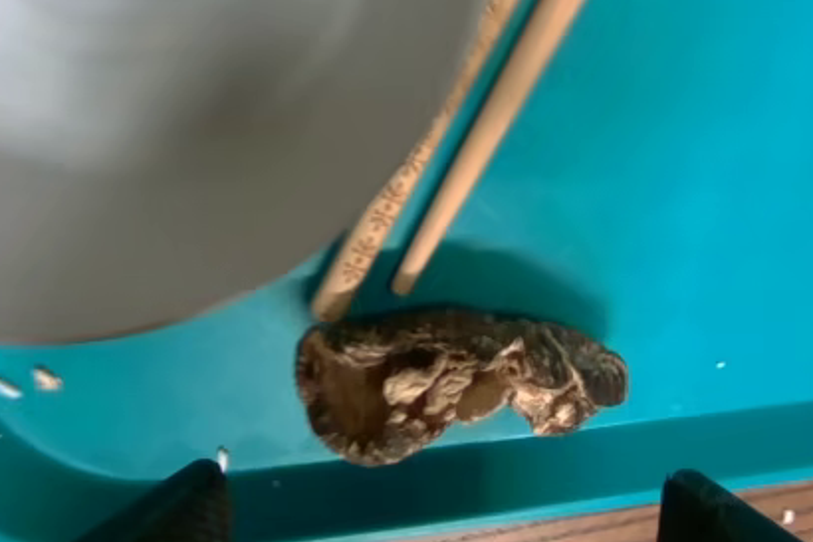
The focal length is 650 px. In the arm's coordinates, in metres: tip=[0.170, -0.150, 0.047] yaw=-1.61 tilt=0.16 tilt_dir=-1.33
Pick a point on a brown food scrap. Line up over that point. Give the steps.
Brown food scrap: pixel (403, 374)
Going straight down, the gripper lands at: (416, 366)
Error right in the picture ~ -0.002 m
Error up in the picture ~ -0.001 m
Picture right, in the arm's axes = (cos(yaw), sin(yaw)) = (cos(-1.61), sin(-1.61)) = (-0.039, -0.999)
Picture up, in the arm's axes = (-sin(yaw), cos(yaw)) = (0.999, -0.039)
Move = error right * picture right + error up * picture up = -0.002 * (-0.039, -0.999) + (-0.001) * (0.999, -0.039) = (-0.001, 0.002) m
New position = tip + move = (0.170, -0.150) + (-0.001, 0.002) = (0.169, -0.148) m
Distance to move = sqrt((-0.001)**2 + 0.002**2) = 0.002 m
Lined up to begin with (within 0.02 m)? 0.002 < 0.02, so yes
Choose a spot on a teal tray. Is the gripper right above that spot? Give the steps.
Teal tray: pixel (778, 195)
Going straight down, the gripper lands at: (416, 366)
Error right in the picture ~ 0.088 m
Error up in the picture ~ 0.025 m
Picture right, in the arm's axes = (cos(yaw), sin(yaw)) = (cos(-1.61), sin(-1.61)) = (-0.039, -0.999)
Picture up, in the arm's axes = (-sin(yaw), cos(yaw)) = (0.999, -0.039)
Move = error right * picture right + error up * picture up = 0.088 * (-0.039, -0.999) + 0.025 * (0.999, -0.039) = (0.022, -0.089) m
New position = tip + move = (0.170, -0.150) + (0.022, -0.089) = (0.192, -0.239) m
Distance to move = sqrt(0.022**2 + (-0.089)**2) = 0.092 m
Lined up (within 0.02 m)? 0.092 >= 0.02, so no
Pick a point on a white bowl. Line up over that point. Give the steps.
White bowl: pixel (131, 88)
Going straight down, the gripper lands at: (416, 366)
Error right in the picture ~ -0.050 m
Error up in the picture ~ 0.051 m
Picture right, in the arm's axes = (cos(yaw), sin(yaw)) = (cos(-1.61), sin(-1.61)) = (-0.039, -0.999)
Picture up, in the arm's axes = (-sin(yaw), cos(yaw)) = (0.999, -0.039)
Move = error right * picture right + error up * picture up = -0.050 * (-0.039, -0.999) + 0.051 * (0.999, -0.039) = (0.053, 0.048) m
New position = tip + move = (0.170, -0.150) + (0.053, 0.048) = (0.223, -0.102) m
Distance to move = sqrt(0.053**2 + 0.048**2) = 0.072 m
Lined up to begin with (within 0.02 m)? 0.072 >= 0.02, so no
